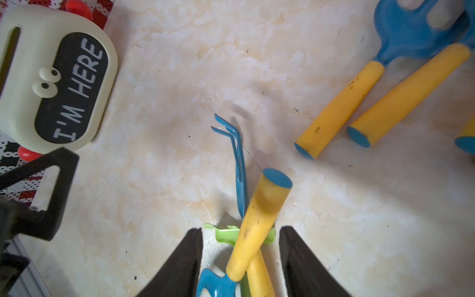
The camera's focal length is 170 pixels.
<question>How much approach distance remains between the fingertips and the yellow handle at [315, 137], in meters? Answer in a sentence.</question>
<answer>Depth-wise, along the approach, the yellow handle at [315, 137] lies in front of the fingers by 0.086 meters.</answer>
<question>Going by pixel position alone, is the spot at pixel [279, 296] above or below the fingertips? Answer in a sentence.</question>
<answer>In the camera image, the spot at pixel [279, 296] is below the fingertips.</answer>
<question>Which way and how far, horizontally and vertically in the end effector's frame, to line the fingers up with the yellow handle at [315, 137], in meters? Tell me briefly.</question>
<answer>You'd move 0.073 meters to the right and 0.022 meters up.</answer>
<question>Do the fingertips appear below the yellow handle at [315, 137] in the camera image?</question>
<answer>Yes.</answer>
